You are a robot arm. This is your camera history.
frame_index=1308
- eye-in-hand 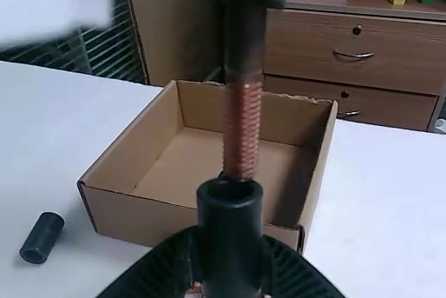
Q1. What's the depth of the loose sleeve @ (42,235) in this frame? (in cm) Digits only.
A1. 27.5

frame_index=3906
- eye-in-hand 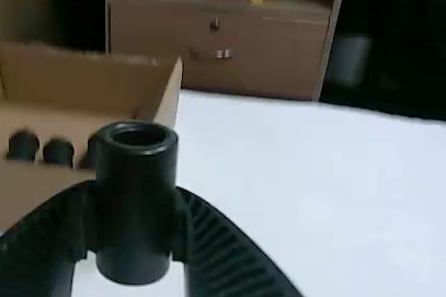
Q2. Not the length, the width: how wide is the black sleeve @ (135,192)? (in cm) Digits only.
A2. 2.0

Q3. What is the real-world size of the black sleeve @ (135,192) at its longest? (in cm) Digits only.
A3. 4.3

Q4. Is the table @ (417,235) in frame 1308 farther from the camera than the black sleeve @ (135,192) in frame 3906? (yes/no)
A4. Yes.

